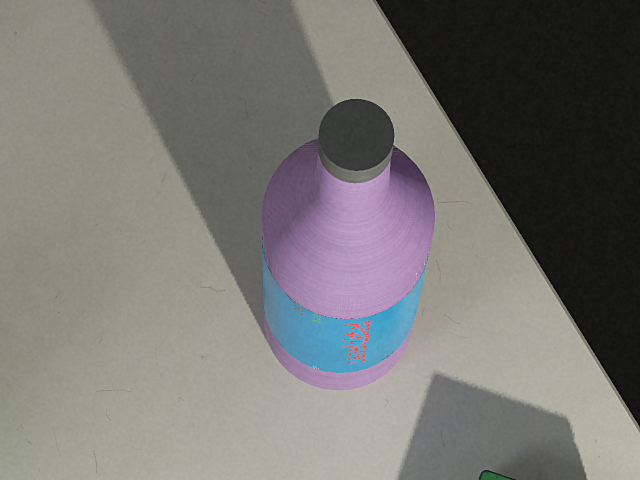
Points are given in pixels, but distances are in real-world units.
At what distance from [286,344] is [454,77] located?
109.5 cm

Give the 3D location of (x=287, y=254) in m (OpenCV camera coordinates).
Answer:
(-0.014, 0.006, 1.132)

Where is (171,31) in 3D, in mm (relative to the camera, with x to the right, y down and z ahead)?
(-77, -109, 1366)

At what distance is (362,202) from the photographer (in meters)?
1.076

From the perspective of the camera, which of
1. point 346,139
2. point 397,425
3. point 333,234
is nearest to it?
point 346,139

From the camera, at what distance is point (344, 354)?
1.240 meters

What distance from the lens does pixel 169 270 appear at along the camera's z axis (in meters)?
1.332

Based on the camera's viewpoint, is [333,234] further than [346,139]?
Yes

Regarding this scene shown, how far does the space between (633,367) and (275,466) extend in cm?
100.5

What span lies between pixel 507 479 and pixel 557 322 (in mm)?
98

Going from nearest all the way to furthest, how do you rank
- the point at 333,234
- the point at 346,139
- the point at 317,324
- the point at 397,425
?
1. the point at 346,139
2. the point at 333,234
3. the point at 317,324
4. the point at 397,425

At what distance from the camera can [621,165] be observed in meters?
2.316

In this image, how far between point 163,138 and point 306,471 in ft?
0.619

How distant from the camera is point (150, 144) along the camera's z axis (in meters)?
1.350

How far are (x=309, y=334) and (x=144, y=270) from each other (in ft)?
0.479

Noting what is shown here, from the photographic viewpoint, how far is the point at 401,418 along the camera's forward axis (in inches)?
51.71

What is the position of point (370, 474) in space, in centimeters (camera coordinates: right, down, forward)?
(2.5, 11.7, 130.6)

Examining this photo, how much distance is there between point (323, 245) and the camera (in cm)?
111.3

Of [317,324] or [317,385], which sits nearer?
[317,324]

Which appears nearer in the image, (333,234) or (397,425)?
(333,234)

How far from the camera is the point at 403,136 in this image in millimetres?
1353

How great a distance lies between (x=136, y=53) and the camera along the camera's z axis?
136.3cm

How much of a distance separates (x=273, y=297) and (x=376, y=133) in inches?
7.53
